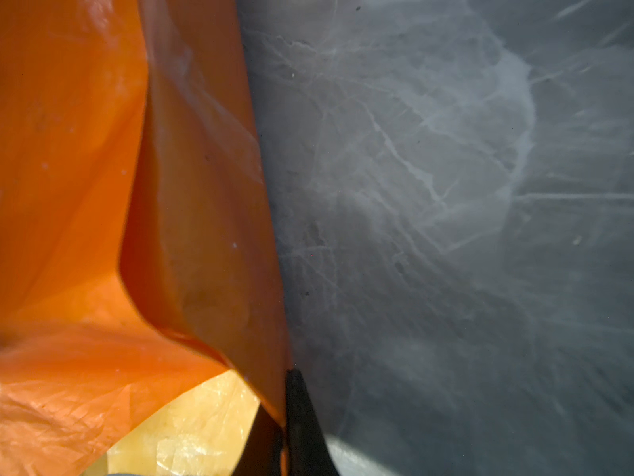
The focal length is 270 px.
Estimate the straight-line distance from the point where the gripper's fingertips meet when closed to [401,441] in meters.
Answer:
0.05

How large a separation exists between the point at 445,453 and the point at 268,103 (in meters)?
0.16

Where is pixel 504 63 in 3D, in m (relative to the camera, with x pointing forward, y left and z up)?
(0.108, -0.069, 0.061)

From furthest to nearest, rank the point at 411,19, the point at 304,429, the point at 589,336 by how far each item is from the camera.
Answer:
the point at 411,19
the point at 589,336
the point at 304,429

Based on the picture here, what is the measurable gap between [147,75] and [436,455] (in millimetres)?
143

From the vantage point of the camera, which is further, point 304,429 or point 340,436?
point 340,436

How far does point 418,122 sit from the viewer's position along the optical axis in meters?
0.11

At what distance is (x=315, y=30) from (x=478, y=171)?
0.322ft

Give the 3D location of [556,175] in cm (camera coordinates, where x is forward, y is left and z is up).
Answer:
(10.1, -8.0, 2.0)

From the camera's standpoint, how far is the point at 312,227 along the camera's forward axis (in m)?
0.12

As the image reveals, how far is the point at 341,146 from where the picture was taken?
0.401 feet

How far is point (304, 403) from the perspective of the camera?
77 mm

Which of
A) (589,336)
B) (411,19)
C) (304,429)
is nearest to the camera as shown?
(304,429)

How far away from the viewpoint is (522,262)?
0.10 metres

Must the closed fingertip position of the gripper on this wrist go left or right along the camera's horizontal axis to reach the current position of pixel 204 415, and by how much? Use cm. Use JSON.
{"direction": "left", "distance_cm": 4.3}

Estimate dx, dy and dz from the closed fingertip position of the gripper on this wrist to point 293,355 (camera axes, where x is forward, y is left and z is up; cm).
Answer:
(2.5, -0.2, -0.1)

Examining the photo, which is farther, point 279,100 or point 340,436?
point 279,100

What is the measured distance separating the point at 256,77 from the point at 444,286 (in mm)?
130

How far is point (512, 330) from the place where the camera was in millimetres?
100

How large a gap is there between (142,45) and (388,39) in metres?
0.10

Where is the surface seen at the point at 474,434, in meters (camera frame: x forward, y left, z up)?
(0.101, -0.053, -0.062)

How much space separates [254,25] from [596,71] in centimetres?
14.7

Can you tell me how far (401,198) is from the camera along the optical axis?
0.372ft

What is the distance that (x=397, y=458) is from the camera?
0.11m

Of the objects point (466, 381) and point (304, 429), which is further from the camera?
point (466, 381)

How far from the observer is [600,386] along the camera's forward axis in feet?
0.31

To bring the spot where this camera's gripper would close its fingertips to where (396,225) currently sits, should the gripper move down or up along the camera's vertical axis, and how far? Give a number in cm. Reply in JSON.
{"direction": "up", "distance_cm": 5.3}
